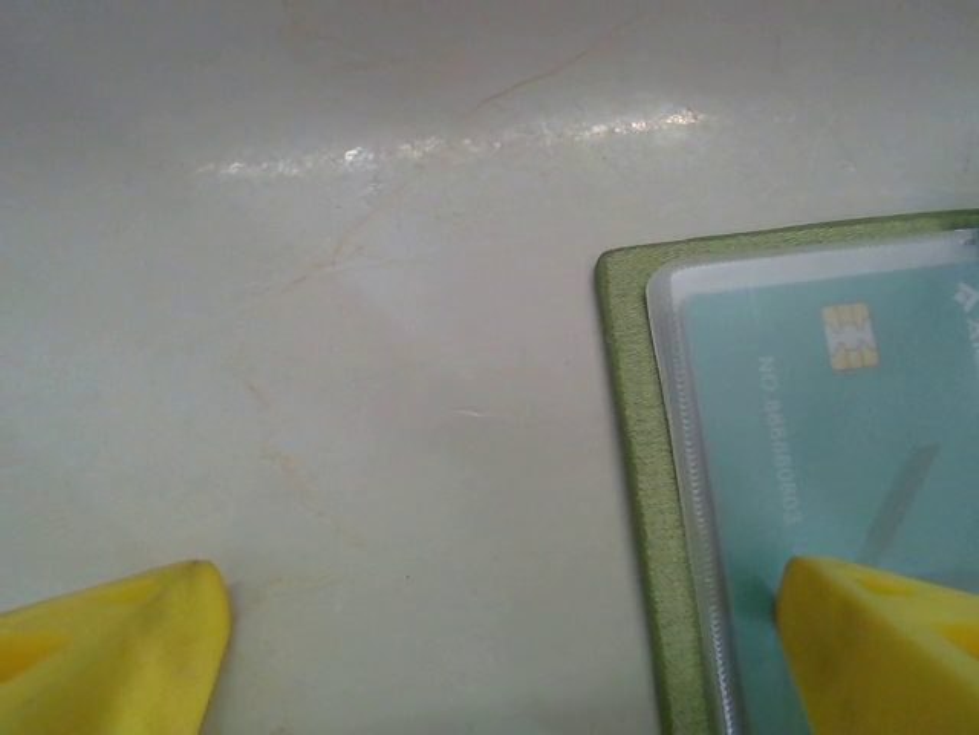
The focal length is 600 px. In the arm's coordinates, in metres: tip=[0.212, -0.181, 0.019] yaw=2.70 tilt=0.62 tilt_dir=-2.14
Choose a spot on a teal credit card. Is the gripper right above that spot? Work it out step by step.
Teal credit card: at (834, 394)
Where the gripper would land: (496, 582)
Error right in the image ≈ 0.056 m
Error up in the image ≈ 0.031 m
Image right, in the arm's axes = (cos(yaw), sin(yaw)) = (cos(2.70), sin(2.70)) = (-0.904, 0.427)
Image up, in the arm's axes = (-sin(yaw), cos(yaw)) = (-0.427, -0.904)
Move = error right · image right + error up · image up = 0.056 · (-0.904, 0.427) + 0.031 · (-0.427, -0.904) = (-0.064, -0.004) m
Target = tip + move = (0.212, -0.181) + (-0.064, -0.004) = (0.148, -0.185) m
Distance to move = √((-0.064)² + (-0.004)²) = 0.064 m
Lined up (within 0.02 m)? 0.064 ≥ 0.02, so no
